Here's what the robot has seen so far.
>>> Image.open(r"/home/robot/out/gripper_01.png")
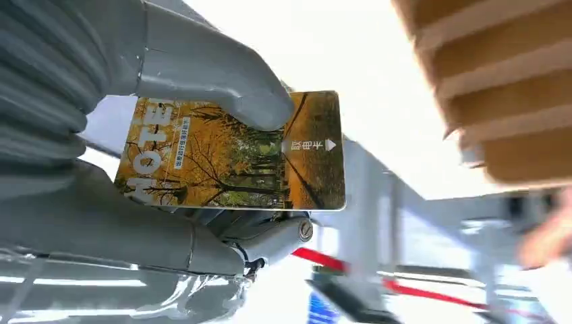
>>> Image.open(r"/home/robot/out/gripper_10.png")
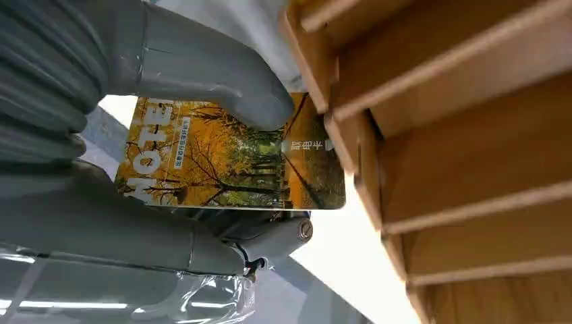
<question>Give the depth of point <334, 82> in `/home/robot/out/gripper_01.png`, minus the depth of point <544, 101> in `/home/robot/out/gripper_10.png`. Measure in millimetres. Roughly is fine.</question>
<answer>190 mm</answer>
